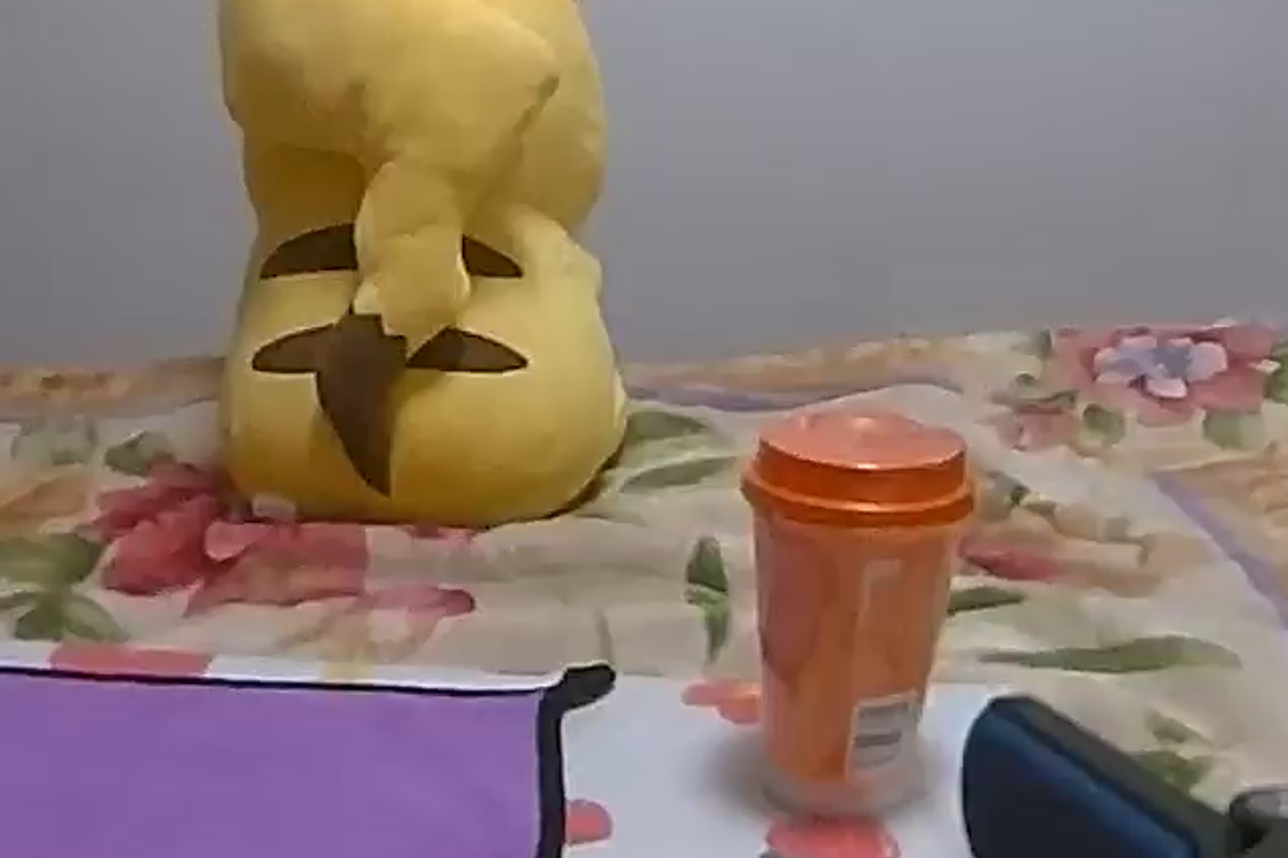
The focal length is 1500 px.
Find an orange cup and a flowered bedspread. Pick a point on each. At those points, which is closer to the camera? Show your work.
Orange cup: at (856, 491), depth ≈ 47.5 cm
Flowered bedspread: at (1194, 566), depth ≈ 73.6 cm
Compare the depths: 47.5 < 73.6
Answer: orange cup
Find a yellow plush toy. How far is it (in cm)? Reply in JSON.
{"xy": [420, 364], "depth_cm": 81.7}
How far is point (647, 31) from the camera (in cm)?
177.2
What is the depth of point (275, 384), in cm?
83.7
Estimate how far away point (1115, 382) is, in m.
1.02
